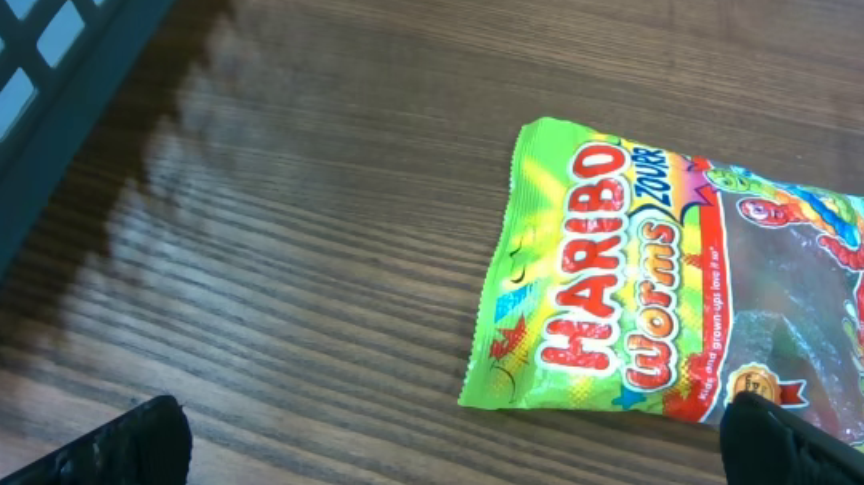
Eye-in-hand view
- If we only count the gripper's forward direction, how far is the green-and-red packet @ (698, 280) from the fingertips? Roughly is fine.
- 3in
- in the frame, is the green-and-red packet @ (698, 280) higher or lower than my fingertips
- Higher
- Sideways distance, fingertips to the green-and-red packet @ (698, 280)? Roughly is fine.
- Right by 3in
